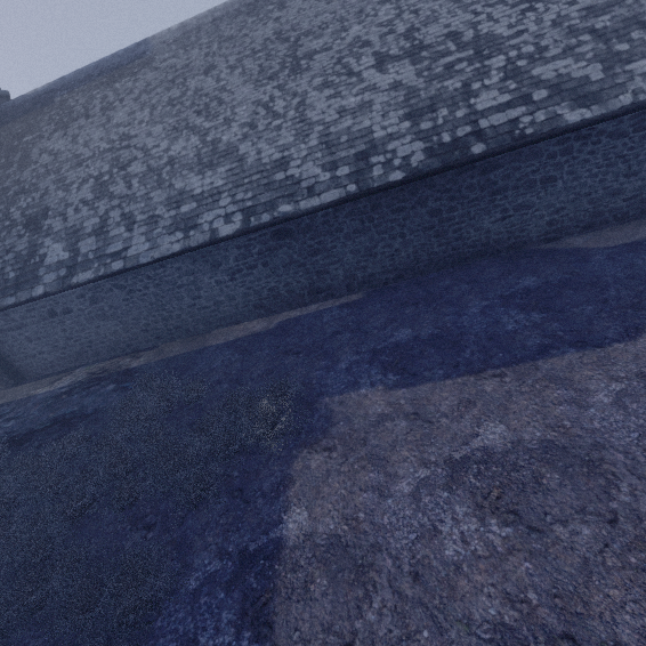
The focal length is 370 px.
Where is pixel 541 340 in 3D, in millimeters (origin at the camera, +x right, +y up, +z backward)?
(4204, -328, -7034)

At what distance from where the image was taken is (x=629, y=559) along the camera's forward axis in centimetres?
397

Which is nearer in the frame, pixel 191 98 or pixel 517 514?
pixel 517 514

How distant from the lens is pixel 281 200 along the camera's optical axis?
9.99 m

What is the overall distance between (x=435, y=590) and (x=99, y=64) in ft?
61.6

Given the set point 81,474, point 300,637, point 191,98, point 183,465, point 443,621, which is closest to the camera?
point 443,621

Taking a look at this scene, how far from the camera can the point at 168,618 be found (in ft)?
16.4

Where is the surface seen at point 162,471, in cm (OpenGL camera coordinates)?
(-297, -275, -684)

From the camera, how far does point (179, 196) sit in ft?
36.1

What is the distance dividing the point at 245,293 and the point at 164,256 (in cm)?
256

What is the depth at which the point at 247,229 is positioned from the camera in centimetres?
1007

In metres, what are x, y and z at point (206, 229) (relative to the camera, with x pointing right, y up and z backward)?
(-3.36, 2.69, -10.43)

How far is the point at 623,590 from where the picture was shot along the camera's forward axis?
149 inches

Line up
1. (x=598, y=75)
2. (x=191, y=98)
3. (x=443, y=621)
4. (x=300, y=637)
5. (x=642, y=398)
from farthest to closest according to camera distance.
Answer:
(x=191, y=98)
(x=598, y=75)
(x=642, y=398)
(x=300, y=637)
(x=443, y=621)

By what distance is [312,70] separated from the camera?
1084 cm

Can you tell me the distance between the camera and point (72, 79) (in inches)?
548

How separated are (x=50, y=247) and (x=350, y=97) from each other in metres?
10.7

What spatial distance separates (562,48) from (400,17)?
4.57m

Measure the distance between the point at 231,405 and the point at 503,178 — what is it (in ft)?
28.3

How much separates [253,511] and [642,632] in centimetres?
477

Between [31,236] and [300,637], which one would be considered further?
[31,236]

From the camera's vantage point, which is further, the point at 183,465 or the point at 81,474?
the point at 81,474

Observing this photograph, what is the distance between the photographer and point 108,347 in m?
12.8
